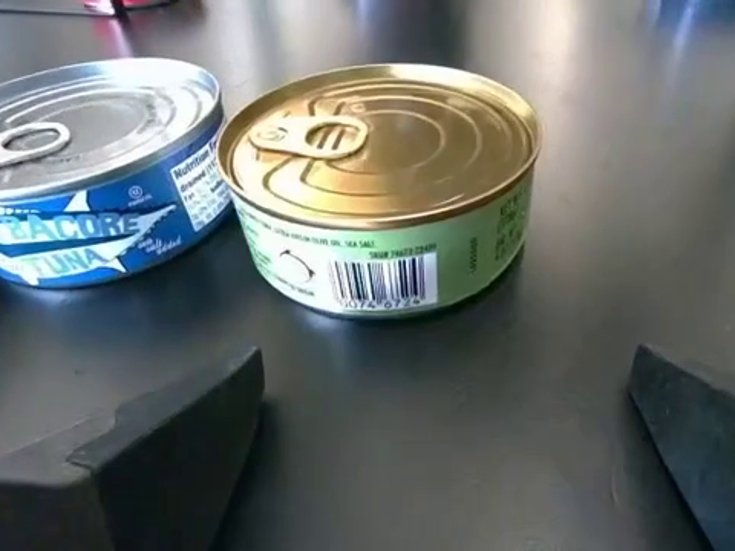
Query: If the gold-lidded can at pixel column 377, row 158 tows the blue-labelled tuna can at pixel column 68, row 176 behind it, which way is the pair heading in the image, left or right?
Result: right
Query: In 'from the camera, the gold-lidded can at pixel column 377, row 158 is on the ___ of the blue-labelled tuna can at pixel column 68, row 176', which option is incorrect, right or left?
Result: left
